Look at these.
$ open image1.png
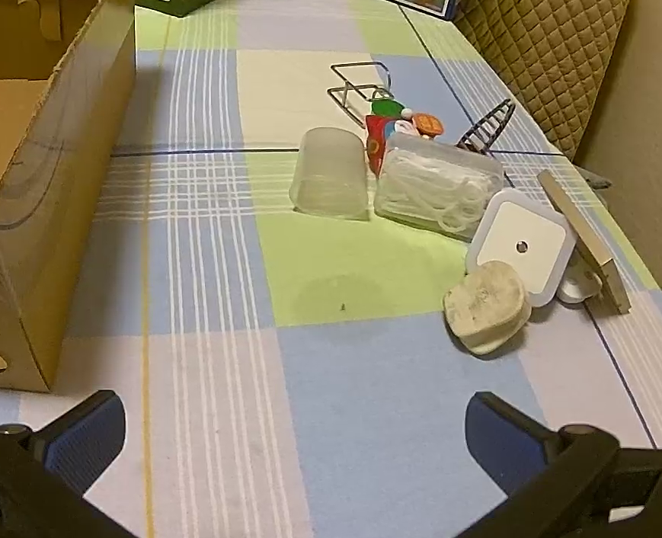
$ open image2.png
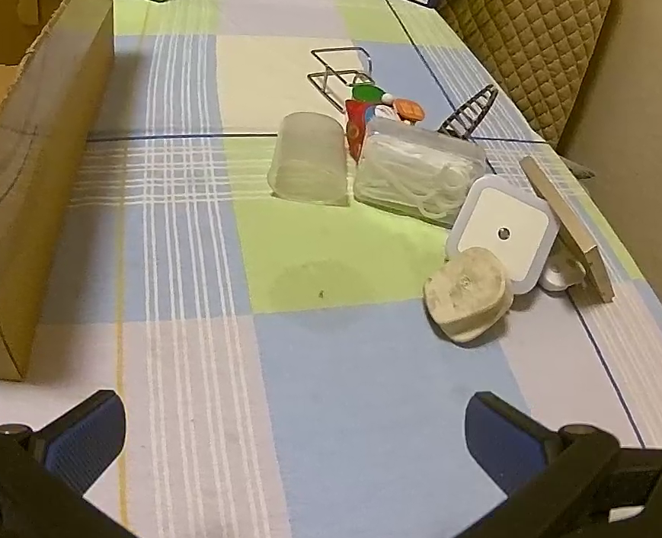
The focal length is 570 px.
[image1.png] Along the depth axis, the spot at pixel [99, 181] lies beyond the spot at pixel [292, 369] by 62 millimeters.
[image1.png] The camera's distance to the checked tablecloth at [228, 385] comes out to 299 millimeters.
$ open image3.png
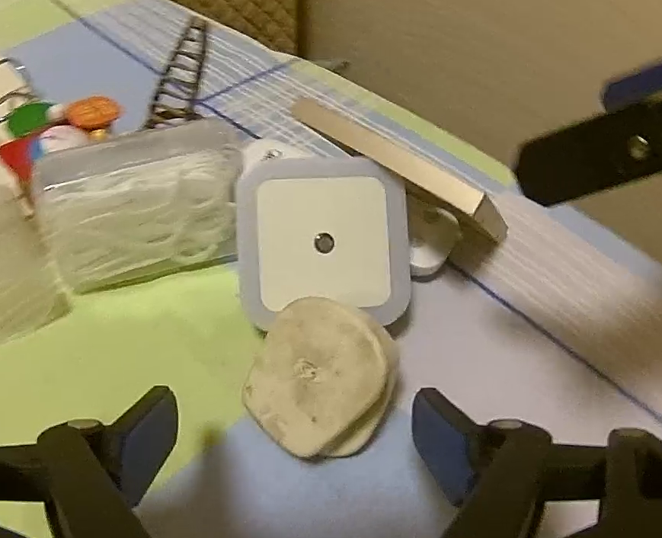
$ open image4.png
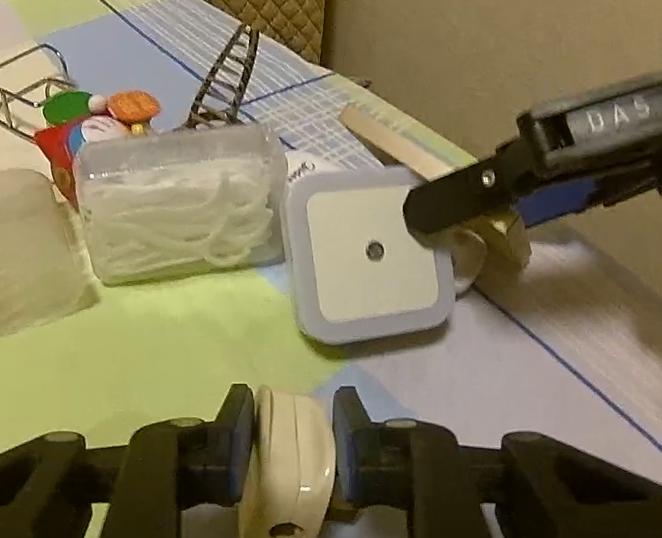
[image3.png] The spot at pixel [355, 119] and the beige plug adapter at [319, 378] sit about 201 millimeters from each other.
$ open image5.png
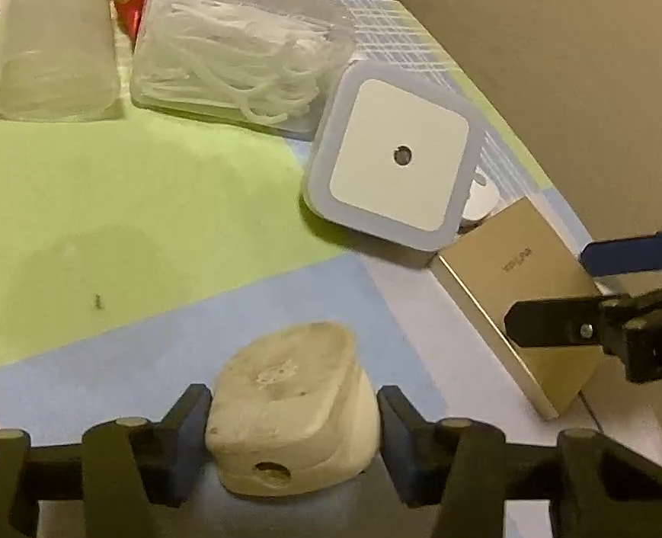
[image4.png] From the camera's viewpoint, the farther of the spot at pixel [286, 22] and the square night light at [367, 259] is the spot at pixel [286, 22].
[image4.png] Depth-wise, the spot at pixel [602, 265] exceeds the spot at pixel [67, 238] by 54 millimeters.
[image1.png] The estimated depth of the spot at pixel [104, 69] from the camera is 351 millimeters.
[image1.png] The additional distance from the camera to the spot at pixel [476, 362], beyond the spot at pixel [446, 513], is 70 millimeters.
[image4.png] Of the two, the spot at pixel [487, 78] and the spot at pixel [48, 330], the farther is the spot at pixel [487, 78].
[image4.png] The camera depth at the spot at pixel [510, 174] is 179 millimeters.
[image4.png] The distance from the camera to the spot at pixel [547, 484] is 78 millimeters.
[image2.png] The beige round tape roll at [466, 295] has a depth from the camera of 322 millimeters.
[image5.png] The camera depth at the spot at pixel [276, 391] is 139 millimeters.
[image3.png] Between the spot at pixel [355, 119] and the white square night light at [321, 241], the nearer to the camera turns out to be the white square night light at [321, 241].
